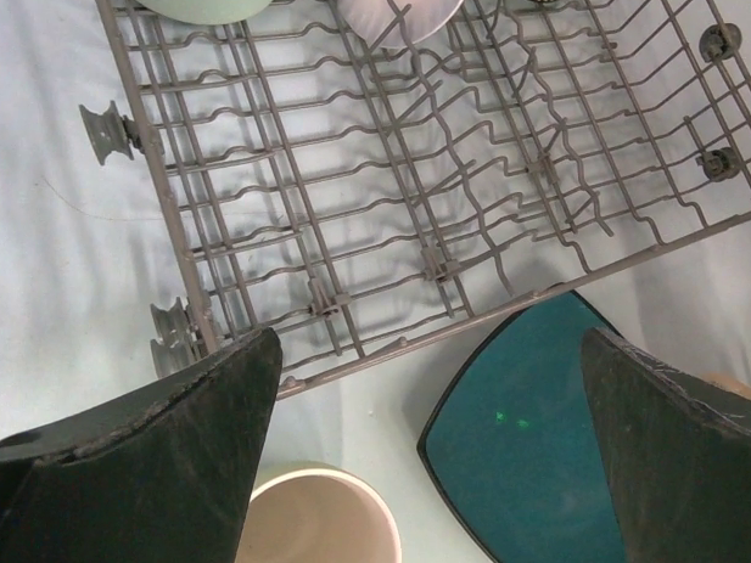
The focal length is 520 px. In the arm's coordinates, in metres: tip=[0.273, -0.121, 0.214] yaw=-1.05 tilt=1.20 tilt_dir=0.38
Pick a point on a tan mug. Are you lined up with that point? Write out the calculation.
Tan mug: pixel (320, 524)
Where the gripper would land if lowered vertically: (316, 390)
Error right in the picture ~ 0.005 m
Error up in the picture ~ -0.078 m
Picture right, in the arm's axes = (cos(yaw), sin(yaw)) = (cos(-1.05), sin(-1.05)) = (0.498, -0.867)
Picture up, in the arm's axes = (-sin(yaw), cos(yaw)) = (0.867, 0.498)
Move = error right * picture right + error up * picture up = 0.005 * (0.498, -0.867) + (-0.078) * (0.867, 0.498) = (-0.065, -0.043) m
Target = tip + move = (0.273, -0.121) + (-0.065, -0.043) = (0.208, -0.164) m
Length of the move = sqrt((-0.065)**2 + (-0.043)**2) = 0.078 m
Lined up (within 0.02 m)? 0.078 >= 0.02, so no
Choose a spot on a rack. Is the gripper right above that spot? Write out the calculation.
Rack: pixel (556, 136)
Where the gripper would land if lowered vertically: (316, 390)
Error right in the picture ~ 0.188 m
Error up in the picture ~ 0.217 m
Picture right, in the arm's axes = (cos(yaw), sin(yaw)) = (cos(-1.05), sin(-1.05)) = (0.498, -0.867)
Picture up, in the arm's axes = (-sin(yaw), cos(yaw)) = (0.867, 0.498)
Move = error right * picture right + error up * picture up = 0.188 * (0.498, -0.867) + 0.217 * (0.867, 0.498) = (0.282, -0.055) m
Target = tip + move = (0.273, -0.121) + (0.282, -0.055) = (0.555, -0.176) m
Length of the move = sqrt(0.282**2 + (-0.055)**2) = 0.287 m
Lined up (within 0.02 m)? 0.287 >= 0.02, so no
